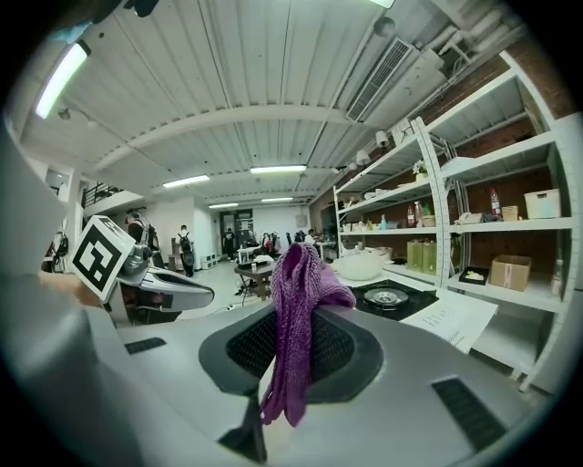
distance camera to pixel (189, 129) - 1394 millimeters
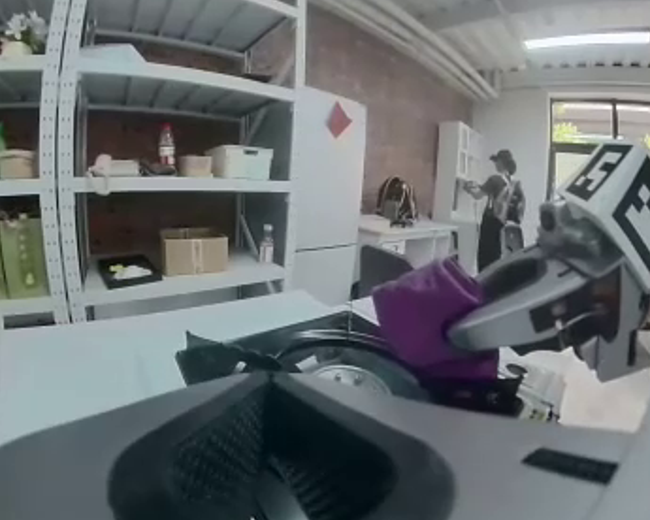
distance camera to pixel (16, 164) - 545 millimeters
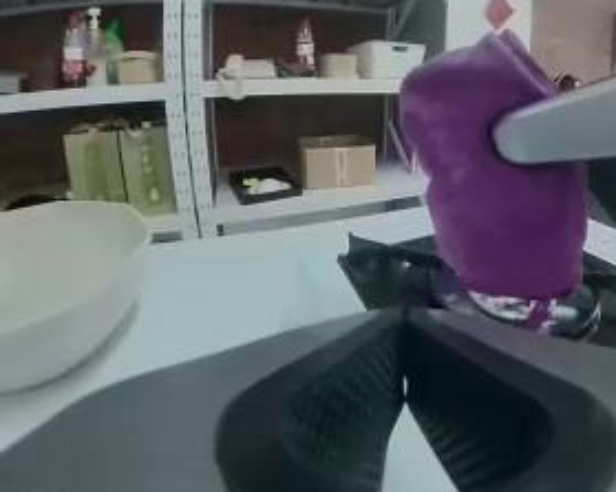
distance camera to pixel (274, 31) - 1461 millimeters
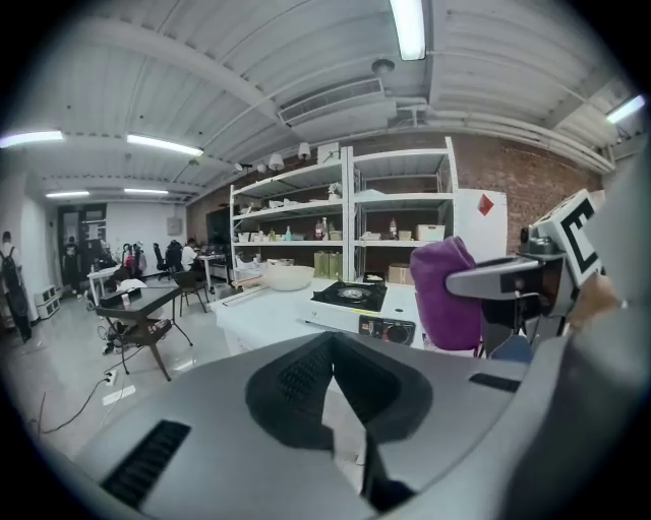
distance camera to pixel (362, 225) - 1990 millimeters
